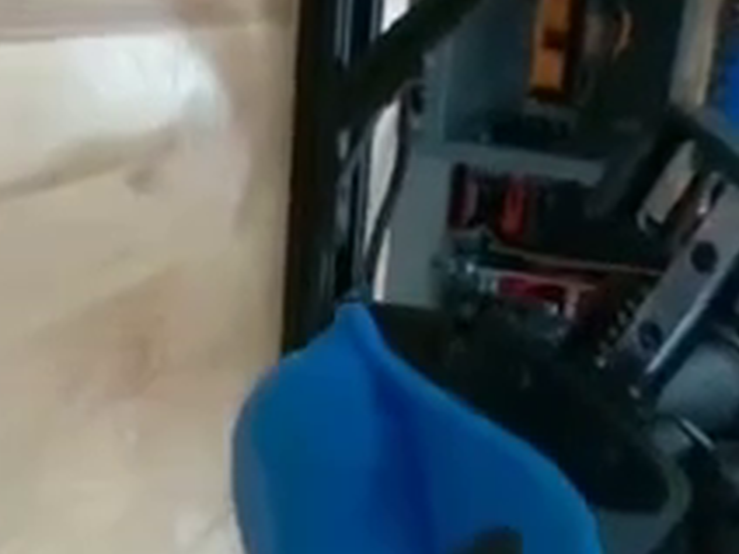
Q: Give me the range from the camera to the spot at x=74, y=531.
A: 42.1 centimeters.
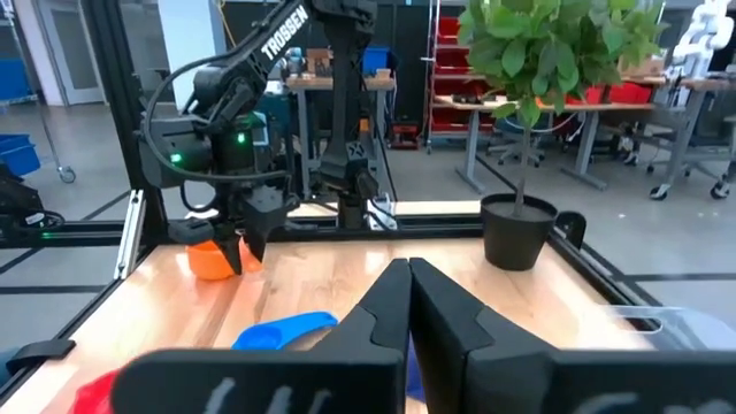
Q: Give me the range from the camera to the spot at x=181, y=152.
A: 41.2 centimeters.
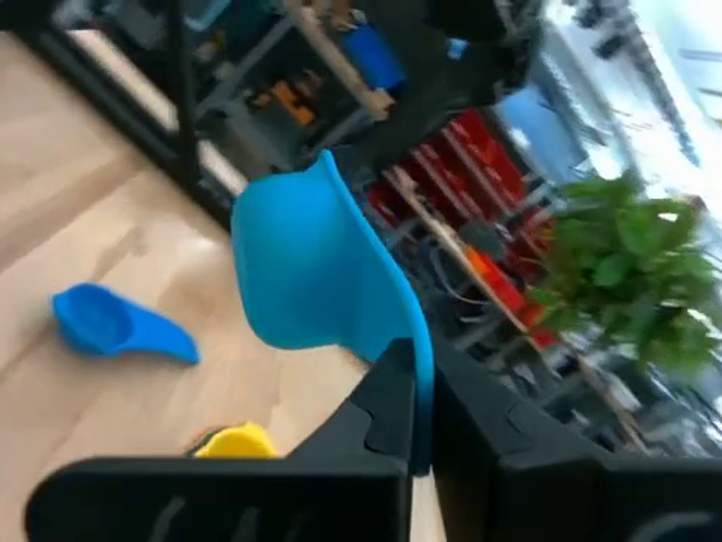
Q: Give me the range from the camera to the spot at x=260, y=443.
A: 30.6 centimeters.
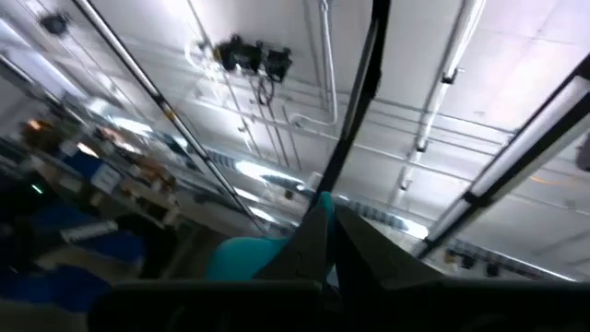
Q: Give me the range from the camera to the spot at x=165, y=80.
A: 360.9 centimeters.
